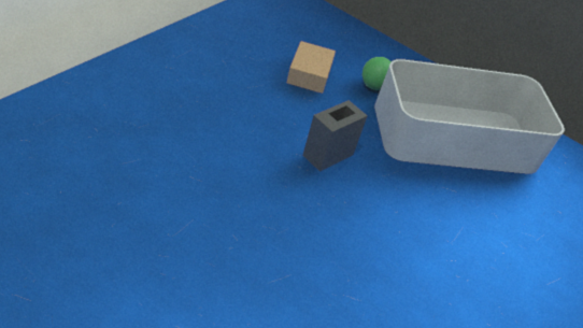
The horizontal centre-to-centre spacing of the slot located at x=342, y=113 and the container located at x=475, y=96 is 23.5 cm.
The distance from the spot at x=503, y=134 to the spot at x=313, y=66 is 32.4 cm.
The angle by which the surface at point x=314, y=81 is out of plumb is 1 deg.
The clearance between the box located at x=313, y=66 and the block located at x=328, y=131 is 11.3 cm.
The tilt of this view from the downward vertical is 47 deg.
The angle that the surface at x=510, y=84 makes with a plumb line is 0 deg.
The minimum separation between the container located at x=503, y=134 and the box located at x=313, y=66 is 9.1 cm.
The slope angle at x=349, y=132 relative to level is 90 deg.
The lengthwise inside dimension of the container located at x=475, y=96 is 25.6 cm.
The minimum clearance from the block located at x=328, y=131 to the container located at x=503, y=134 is 5.7 cm.
